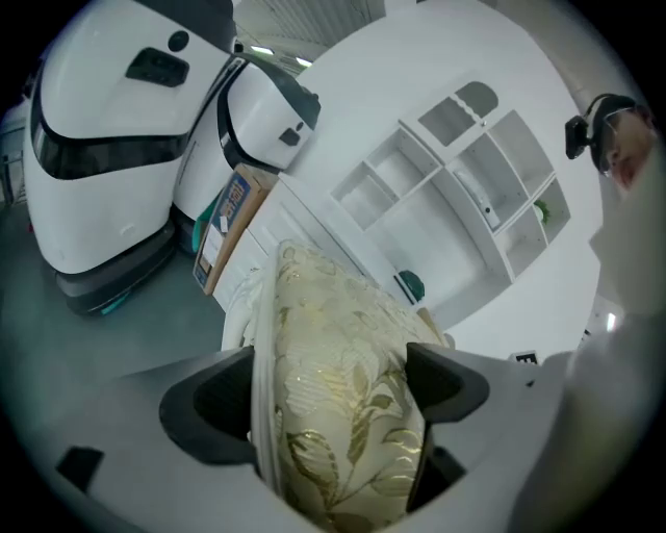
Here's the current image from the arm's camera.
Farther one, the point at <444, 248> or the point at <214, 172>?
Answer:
the point at <444, 248>
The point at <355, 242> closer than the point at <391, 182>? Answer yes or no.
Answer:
yes
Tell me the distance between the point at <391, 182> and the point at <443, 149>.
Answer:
approximately 14.4 inches
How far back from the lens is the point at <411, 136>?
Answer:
approximately 21.6 inches
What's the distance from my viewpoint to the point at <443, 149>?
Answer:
approximately 20.0 inches
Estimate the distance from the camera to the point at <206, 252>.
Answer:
approximately 24.7 inches
